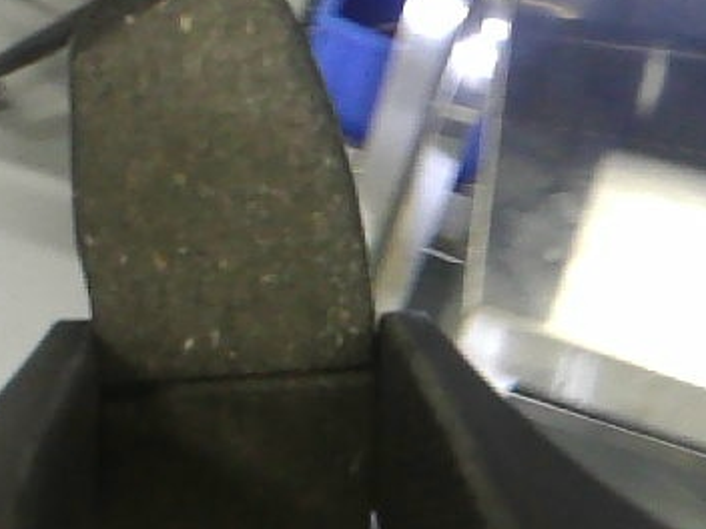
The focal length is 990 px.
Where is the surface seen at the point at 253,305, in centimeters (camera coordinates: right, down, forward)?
(-1.1, 0.5, 11.5)

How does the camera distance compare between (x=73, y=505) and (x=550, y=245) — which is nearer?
(x=73, y=505)

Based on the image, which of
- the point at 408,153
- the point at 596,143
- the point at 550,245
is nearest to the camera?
the point at 550,245

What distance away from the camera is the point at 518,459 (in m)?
0.091

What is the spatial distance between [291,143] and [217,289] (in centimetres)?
1.9

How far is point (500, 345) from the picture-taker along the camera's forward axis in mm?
473

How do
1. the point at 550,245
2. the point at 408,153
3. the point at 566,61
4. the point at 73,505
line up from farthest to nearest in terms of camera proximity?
1. the point at 408,153
2. the point at 566,61
3. the point at 550,245
4. the point at 73,505

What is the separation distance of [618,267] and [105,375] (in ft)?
1.378

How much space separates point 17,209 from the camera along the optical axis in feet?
4.803

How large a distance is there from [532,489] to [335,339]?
0.036 meters

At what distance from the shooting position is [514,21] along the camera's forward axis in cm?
64.0

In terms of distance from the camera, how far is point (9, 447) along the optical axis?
87mm

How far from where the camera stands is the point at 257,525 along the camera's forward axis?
0.118 m

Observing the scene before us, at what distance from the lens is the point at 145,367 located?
0.113 m

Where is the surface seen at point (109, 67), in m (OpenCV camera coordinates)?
(-0.030, -0.024, 0.117)

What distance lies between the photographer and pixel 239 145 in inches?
4.58

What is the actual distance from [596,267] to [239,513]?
1.327 ft

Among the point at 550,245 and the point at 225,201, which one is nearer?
the point at 225,201

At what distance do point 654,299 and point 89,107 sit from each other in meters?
0.415

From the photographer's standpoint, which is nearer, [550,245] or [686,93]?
[550,245]

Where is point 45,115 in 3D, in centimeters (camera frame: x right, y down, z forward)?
(-51.6, -24.7, 160.5)

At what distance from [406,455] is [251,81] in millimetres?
46

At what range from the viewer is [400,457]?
4.25 inches
